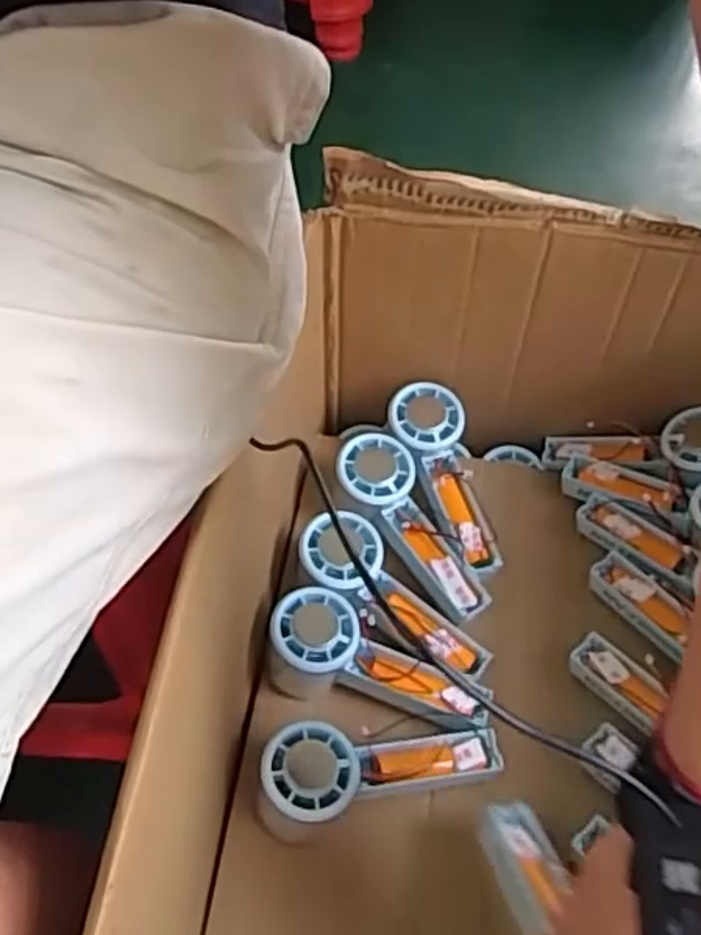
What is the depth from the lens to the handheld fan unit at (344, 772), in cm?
53.9
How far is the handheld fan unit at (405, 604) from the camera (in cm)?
60.4
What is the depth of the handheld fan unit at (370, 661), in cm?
59.0
